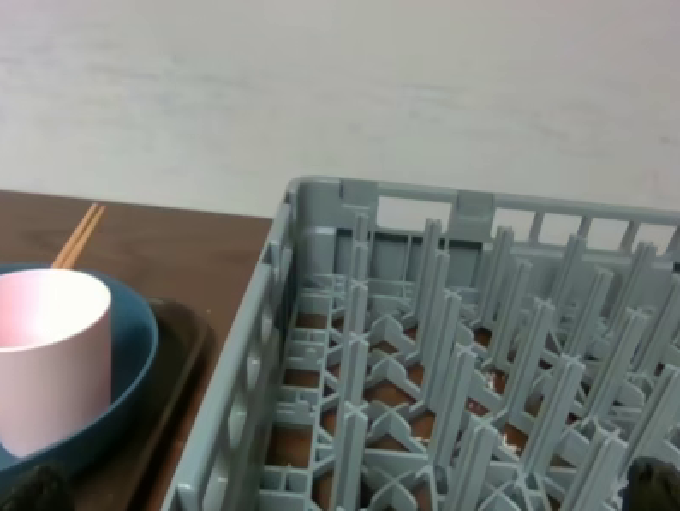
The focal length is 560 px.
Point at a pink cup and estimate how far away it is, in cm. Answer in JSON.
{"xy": [26, 331], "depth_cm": 30.5}
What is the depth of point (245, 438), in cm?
25.3
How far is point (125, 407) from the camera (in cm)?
29.3
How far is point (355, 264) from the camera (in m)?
0.433
